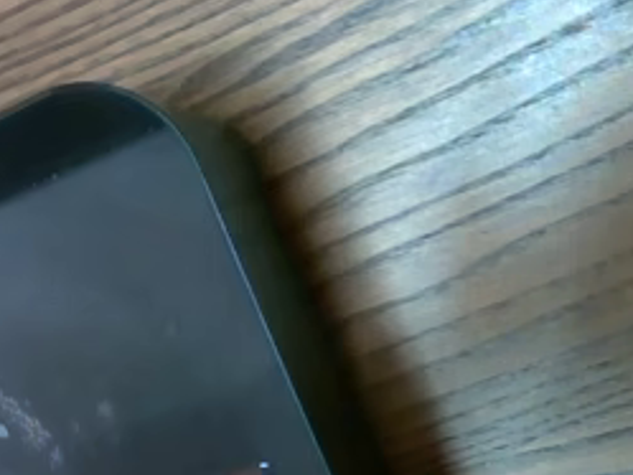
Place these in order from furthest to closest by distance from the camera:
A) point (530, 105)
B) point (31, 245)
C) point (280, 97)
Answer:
point (31, 245)
point (280, 97)
point (530, 105)

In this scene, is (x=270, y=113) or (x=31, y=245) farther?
(x=31, y=245)

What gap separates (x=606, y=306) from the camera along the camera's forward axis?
19.0 cm

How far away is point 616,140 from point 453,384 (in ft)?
0.24

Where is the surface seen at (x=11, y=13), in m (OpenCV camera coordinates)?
(-0.075, -0.057, 0.231)

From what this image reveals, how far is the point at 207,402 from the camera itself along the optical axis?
0.23m

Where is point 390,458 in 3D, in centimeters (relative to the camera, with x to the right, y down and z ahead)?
(2.0, 5.8, 21.6)

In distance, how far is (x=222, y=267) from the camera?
220 mm

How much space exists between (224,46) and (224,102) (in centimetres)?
1.4

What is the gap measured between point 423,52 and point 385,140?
0.02m

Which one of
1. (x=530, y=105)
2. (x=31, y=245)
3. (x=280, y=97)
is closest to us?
(x=530, y=105)

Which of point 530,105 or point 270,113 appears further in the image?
point 270,113

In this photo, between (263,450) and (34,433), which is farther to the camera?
(34,433)

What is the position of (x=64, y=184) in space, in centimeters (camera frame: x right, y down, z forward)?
(-6.2, -1.4, 23.0)

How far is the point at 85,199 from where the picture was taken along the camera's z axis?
0.751 feet

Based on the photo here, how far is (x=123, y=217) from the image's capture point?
226 millimetres

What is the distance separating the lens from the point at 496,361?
20.2 cm

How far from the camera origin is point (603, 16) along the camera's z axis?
18.0 cm

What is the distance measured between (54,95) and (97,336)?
0.08m

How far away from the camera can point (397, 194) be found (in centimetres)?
20.4

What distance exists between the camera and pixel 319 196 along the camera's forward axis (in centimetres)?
21.1

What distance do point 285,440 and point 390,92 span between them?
0.310 feet

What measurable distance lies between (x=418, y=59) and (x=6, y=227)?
11.8cm
